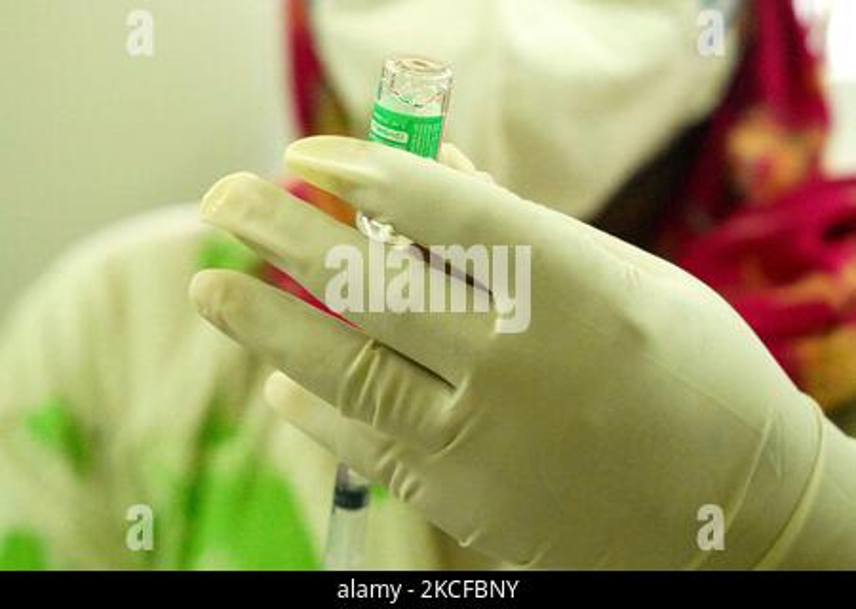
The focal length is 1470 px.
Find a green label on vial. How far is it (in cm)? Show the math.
Pixel: (406, 132)
Edge pixels: (371, 122), (438, 139)
Span in pixels = sqrt((438 - 371)^2 + (139 - 122)^2) = 69 px
True span ≈ 2.1 cm
Depth = focal length * true span / span in pixels = 1470 * 2.1 / 69 = 44.7 cm
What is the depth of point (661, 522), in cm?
48.8
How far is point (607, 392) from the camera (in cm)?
46.5
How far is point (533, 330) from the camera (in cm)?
45.6
